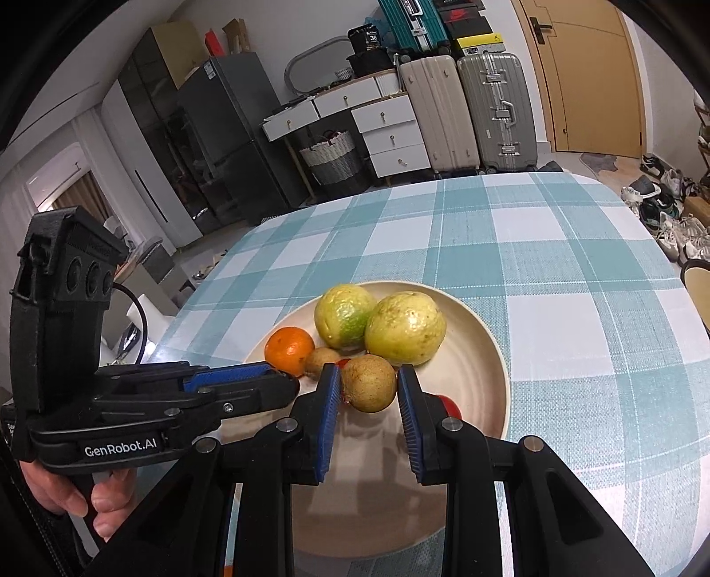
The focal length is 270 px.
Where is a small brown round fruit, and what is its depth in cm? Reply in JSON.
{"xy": [368, 375], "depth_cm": 11.7}
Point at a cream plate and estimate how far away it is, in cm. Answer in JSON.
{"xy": [371, 507], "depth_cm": 12.2}
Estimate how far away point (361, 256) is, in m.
0.308
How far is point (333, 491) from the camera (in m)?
0.136
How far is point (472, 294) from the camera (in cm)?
21.2
